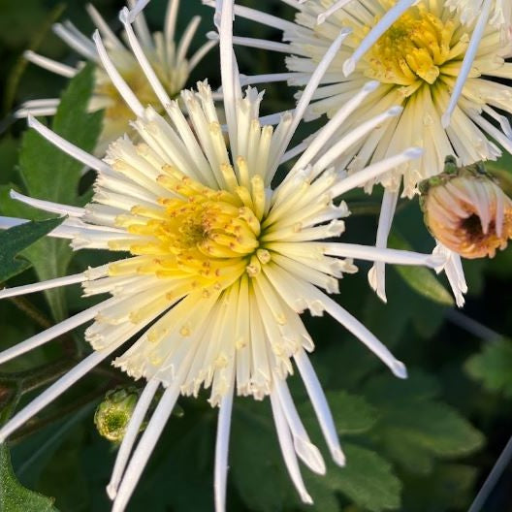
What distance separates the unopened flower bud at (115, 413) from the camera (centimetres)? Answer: about 25.1 cm
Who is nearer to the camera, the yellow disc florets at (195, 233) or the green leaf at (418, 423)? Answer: the yellow disc florets
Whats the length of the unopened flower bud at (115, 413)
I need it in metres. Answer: about 0.011 m
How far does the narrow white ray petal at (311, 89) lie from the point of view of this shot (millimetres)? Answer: about 228 mm
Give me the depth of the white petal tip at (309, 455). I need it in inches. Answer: about 8.5 in
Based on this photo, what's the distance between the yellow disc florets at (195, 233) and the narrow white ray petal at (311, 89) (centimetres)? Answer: about 3.5 cm
